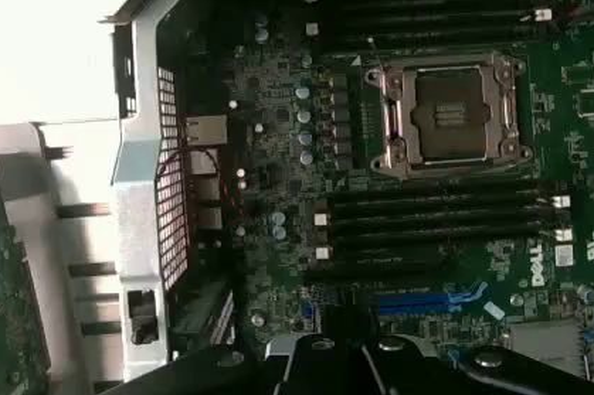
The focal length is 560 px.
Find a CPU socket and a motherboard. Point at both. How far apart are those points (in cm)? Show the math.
CPU socket: pixel (448, 105), depth ≈ 35.4 cm
Motherboard: pixel (443, 157), depth ≈ 35.3 cm
Offset in the image plane ≈ 3.3 cm
Depth offset = 35.4 − 35.3 = 0.1 cm
Total distance = √(offset in the image plane² + depth offset²) = √(3.3² + 0.1²) = 3.3 cm
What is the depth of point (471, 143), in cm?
35.3
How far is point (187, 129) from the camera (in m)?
0.33
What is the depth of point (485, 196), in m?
0.35
